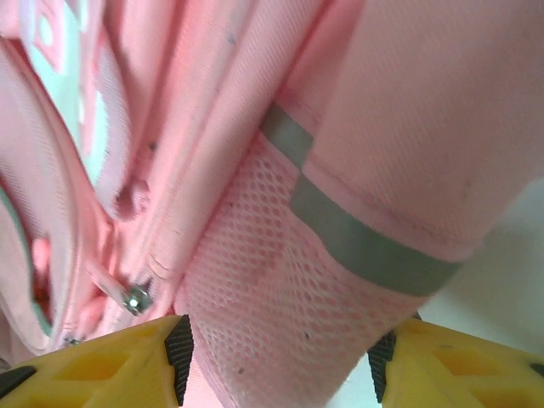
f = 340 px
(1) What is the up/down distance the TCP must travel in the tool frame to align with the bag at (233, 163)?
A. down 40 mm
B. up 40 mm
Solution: B
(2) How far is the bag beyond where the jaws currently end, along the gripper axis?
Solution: 26 mm
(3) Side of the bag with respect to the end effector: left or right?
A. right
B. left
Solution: B
